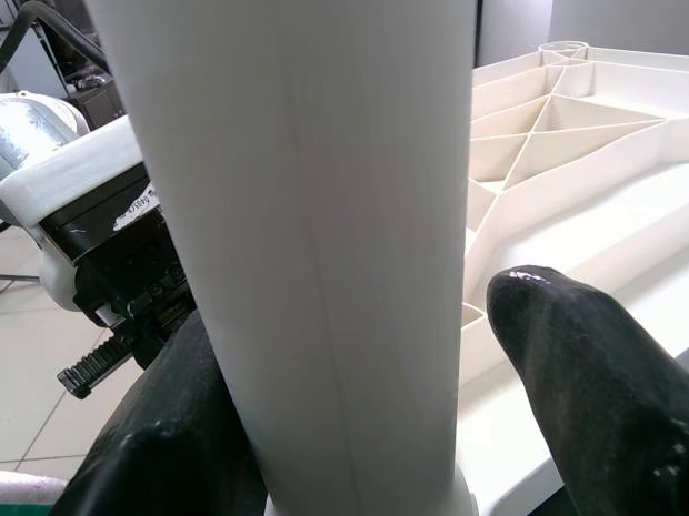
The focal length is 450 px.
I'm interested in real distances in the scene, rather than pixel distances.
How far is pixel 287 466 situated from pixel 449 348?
2.9 cm

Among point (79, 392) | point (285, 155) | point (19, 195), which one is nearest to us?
point (285, 155)

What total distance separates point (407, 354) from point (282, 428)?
0.066ft

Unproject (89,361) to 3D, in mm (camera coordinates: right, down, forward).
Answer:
(-92, 37, 162)

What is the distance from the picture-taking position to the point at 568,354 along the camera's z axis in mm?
67

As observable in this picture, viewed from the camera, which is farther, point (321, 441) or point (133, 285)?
point (133, 285)

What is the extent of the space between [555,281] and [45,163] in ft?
0.42

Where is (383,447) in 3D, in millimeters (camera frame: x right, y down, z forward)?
(6, 27, 64)

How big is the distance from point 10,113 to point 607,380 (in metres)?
0.24

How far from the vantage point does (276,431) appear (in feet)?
0.20

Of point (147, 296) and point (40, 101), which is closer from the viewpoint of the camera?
point (147, 296)

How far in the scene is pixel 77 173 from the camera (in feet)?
0.39

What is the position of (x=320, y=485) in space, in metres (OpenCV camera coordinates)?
(-0.004, 0.034, 0.067)

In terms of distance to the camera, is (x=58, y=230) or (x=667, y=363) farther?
(x=58, y=230)

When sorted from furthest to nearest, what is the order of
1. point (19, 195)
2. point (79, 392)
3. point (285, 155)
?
point (79, 392) > point (19, 195) > point (285, 155)

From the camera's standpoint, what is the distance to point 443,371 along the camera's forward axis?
0.06m

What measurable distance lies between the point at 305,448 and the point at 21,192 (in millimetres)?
103

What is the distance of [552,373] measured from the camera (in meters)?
0.07

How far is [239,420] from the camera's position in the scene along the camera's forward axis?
6.4 cm

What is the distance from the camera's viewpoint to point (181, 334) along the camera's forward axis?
0.07 meters

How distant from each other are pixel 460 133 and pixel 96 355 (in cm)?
15.9

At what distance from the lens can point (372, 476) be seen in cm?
6.7

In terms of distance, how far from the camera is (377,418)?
6.1 cm
